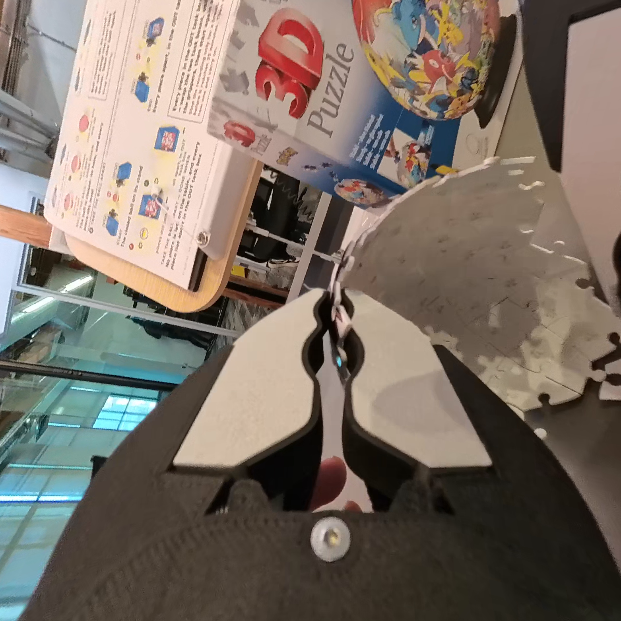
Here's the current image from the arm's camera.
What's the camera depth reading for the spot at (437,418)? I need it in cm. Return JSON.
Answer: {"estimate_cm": 7.0}
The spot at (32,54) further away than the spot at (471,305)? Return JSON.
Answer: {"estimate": true}
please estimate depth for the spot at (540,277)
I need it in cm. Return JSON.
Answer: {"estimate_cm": 16.0}
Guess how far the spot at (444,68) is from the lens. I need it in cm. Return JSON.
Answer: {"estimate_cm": 21.1}
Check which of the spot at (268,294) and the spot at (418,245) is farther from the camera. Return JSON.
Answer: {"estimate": "spot at (268,294)"}
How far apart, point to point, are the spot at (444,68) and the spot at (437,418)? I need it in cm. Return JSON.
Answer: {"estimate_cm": 24.2}
